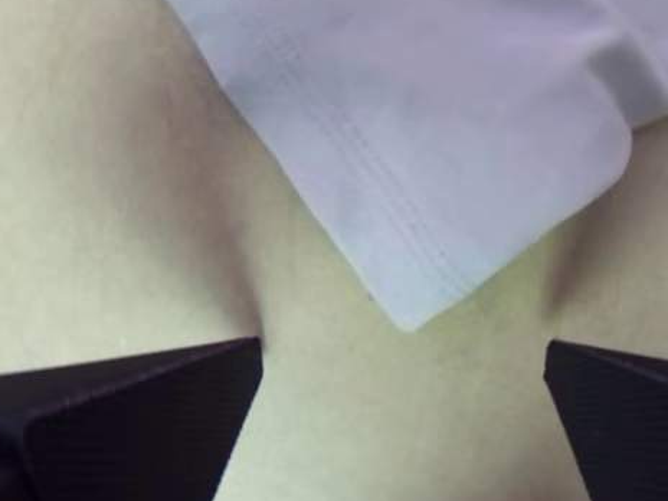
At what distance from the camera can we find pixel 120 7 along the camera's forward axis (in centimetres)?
10.4

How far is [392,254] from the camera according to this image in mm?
114

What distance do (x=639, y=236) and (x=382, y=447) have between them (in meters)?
0.092

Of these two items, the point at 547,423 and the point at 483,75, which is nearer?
the point at 483,75

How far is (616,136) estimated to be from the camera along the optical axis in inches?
4.09

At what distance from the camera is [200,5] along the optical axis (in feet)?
0.341

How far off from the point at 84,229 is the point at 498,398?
11.8 cm

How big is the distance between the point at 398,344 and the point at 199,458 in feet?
0.193

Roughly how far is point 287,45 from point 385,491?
0.123 m

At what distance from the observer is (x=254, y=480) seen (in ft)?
0.438

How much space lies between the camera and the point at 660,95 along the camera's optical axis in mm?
105

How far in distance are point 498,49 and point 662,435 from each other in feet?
0.292

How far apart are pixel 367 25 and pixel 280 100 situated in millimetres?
26

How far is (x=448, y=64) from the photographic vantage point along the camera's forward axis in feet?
0.345

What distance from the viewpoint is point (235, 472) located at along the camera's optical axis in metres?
0.133

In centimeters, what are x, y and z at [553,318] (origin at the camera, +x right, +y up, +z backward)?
(5.7, -1.9, -12.2)

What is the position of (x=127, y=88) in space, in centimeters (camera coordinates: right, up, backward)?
(-5.1, 3.8, -10.9)

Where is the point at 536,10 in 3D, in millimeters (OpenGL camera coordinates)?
(47, 58, -102)

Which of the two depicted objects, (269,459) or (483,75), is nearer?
(483,75)

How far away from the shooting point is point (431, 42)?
10.5cm
